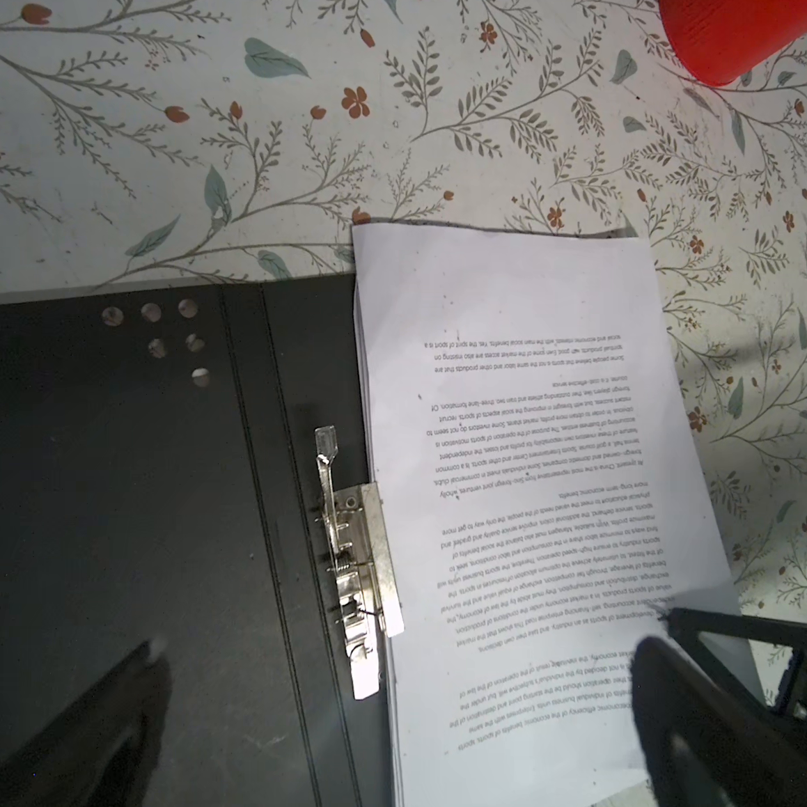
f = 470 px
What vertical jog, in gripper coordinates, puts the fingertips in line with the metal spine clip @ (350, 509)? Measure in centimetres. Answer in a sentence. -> It's 6.0 cm down in the gripper's frame.
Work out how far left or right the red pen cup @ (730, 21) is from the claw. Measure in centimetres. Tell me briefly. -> Close to 23.5 cm to the right.
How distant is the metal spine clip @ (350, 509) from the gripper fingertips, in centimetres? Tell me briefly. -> Roughly 13.6 cm.
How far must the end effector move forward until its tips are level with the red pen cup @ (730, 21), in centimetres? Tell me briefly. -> 33.7 cm more.
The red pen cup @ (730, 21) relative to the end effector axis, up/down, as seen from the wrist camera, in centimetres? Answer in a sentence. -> Move 16.0 cm up.
